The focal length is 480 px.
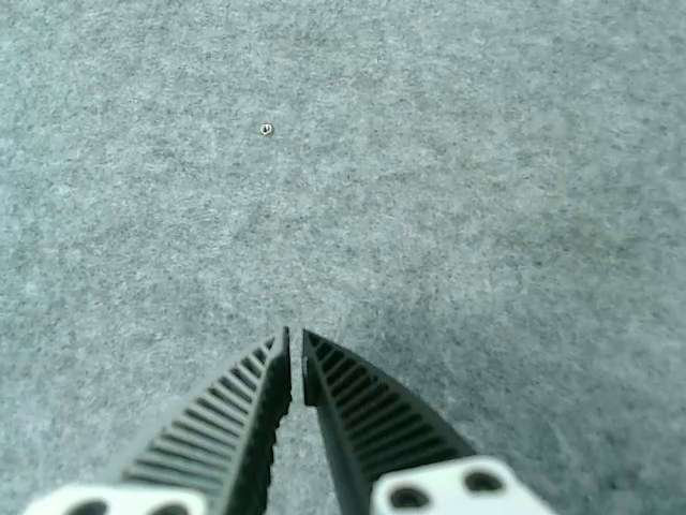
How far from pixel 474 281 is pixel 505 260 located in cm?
1.5

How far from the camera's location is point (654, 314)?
0.175m

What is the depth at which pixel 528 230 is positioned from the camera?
0.623ft

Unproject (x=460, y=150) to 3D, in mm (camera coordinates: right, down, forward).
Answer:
(50, -46, 204)

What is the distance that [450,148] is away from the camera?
8.07 inches

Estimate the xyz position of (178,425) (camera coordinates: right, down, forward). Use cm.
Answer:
(-3.0, 3.1, 9.1)

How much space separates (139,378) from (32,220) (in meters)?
0.088

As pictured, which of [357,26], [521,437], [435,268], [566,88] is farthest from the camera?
[357,26]

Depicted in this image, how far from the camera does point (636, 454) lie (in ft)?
0.526

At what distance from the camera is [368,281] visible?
0.615 feet

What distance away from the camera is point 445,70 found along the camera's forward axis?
0.218m

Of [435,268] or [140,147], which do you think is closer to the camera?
[435,268]

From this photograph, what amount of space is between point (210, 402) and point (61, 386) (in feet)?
0.392

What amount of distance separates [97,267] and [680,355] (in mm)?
222

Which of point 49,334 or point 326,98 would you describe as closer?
point 49,334

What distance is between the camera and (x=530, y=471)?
161 mm

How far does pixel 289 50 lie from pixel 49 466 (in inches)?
7.80

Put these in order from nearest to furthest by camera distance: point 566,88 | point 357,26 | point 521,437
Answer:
point 521,437 < point 566,88 < point 357,26

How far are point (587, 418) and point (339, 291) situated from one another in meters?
0.097

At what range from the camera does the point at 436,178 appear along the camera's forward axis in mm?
201

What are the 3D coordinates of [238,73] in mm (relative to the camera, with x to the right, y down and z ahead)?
(-48, -87, 227)

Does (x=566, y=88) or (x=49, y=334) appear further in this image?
(x=566, y=88)

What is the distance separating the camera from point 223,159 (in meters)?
0.212
